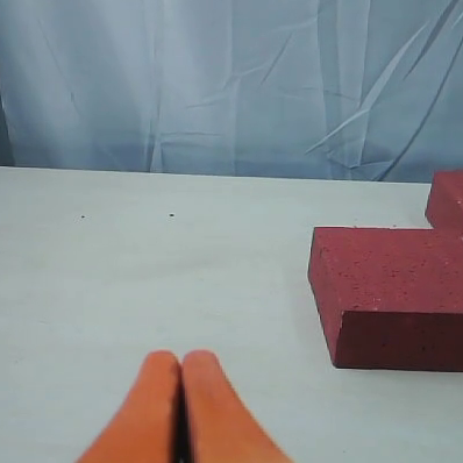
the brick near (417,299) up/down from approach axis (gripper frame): 98 millimeters down
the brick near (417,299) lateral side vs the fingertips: right
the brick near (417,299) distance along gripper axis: 247 millimeters
